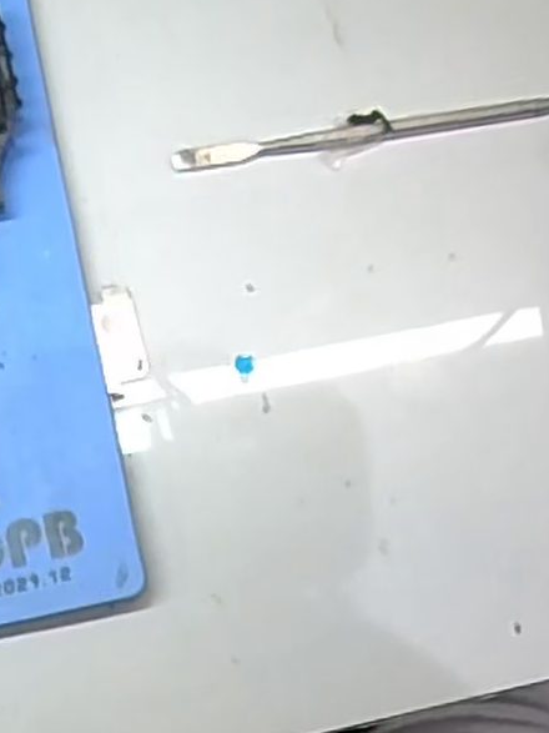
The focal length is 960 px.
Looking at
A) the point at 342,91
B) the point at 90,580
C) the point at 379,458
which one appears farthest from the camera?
the point at 342,91

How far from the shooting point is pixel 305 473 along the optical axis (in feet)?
1.01

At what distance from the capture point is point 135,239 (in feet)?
1.06

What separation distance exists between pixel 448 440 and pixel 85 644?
13.3 cm

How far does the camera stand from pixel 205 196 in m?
0.33

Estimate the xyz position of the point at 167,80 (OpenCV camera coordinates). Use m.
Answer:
(-0.036, -0.095, 0.340)

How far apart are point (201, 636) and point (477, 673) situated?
8.7 cm

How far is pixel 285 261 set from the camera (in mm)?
327

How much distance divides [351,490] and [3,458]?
109 mm

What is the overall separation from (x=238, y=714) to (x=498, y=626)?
0.09 m

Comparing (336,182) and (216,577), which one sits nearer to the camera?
(216,577)

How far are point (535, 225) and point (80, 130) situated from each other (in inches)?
6.14

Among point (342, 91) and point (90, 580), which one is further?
point (342, 91)

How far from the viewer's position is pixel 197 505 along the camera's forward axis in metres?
0.30

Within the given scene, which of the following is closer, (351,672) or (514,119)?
(351,672)

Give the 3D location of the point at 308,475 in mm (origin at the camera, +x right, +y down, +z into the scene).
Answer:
(11, 35, 309)

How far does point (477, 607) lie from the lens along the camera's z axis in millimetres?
300

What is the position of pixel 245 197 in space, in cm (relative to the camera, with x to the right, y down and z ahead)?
(-1.0, -5.5, 33.1)

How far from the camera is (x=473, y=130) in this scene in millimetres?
344

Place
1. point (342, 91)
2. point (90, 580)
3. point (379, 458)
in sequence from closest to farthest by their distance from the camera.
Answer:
1. point (90, 580)
2. point (379, 458)
3. point (342, 91)

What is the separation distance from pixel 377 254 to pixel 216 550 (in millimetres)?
113

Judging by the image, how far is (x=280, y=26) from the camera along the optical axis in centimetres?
35.1

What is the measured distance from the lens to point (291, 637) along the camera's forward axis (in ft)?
0.96
